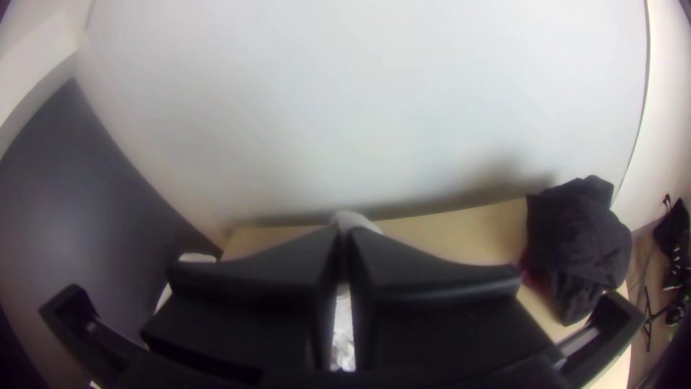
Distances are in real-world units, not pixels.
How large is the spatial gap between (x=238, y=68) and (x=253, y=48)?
0.249 ft

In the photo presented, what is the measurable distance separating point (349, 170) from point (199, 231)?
152.9 cm

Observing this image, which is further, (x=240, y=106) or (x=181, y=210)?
(x=181, y=210)

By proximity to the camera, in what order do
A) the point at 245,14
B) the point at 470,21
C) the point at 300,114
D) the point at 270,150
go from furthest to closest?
the point at 270,150 > the point at 300,114 > the point at 245,14 > the point at 470,21

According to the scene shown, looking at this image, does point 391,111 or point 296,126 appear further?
point 296,126

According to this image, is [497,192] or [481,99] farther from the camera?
[497,192]

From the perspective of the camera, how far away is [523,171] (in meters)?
0.57

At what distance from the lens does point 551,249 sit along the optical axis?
0.950 feet

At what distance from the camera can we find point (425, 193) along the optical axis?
709mm

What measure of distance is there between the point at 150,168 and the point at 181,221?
58.4cm

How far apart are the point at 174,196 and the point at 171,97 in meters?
0.86

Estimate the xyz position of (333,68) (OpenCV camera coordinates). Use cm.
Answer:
(-2.7, -20.7, 50.3)

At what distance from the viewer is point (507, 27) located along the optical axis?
343mm

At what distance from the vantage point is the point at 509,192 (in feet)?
2.07

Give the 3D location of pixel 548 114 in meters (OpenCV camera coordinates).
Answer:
(0.484, -0.120, 0.434)

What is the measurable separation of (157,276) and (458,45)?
2008 mm

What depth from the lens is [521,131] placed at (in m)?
0.49

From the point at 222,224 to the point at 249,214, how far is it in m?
0.35

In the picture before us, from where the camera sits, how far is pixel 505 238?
0.44 metres

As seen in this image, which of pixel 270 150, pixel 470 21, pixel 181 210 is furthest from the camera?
pixel 181 210

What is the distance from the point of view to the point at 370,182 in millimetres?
729

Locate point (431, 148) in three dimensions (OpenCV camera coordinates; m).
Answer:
(0.213, -0.043, 0.592)

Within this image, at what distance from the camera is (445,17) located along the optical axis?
37.3 centimetres
